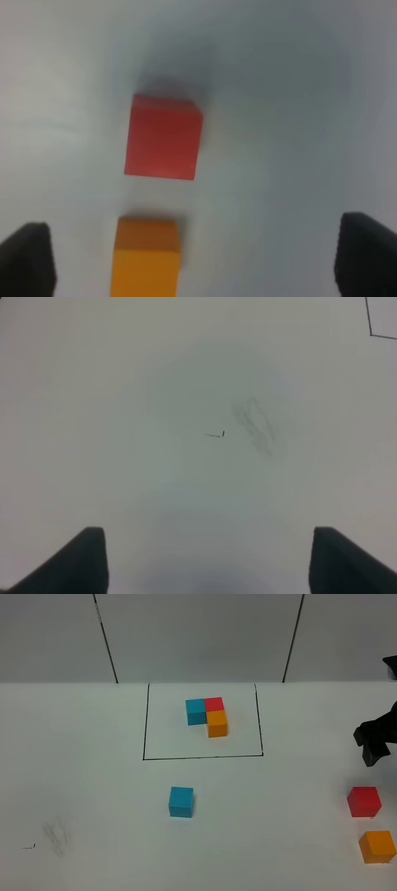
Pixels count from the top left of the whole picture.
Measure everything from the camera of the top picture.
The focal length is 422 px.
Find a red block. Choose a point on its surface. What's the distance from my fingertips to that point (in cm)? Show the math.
Where the fingertips would meet: pixel (184, 236), depth ≈ 12.0 cm
Red block: pixel (163, 136), depth ≈ 23.7 cm
Ahead = object depth - fingertip depth = 23.7 - 12.0 = 11.7 cm
Right of the fingertips ≈ -1.0 cm
Down from the fingertips ≈ -2.7 cm
Distance = √(ahead² + right² + down²) = √(11.7² + (-1.0)² + (-2.7)²) = 12.0 cm
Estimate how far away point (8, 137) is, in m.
0.269
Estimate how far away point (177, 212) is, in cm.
29.1
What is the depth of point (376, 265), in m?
0.097
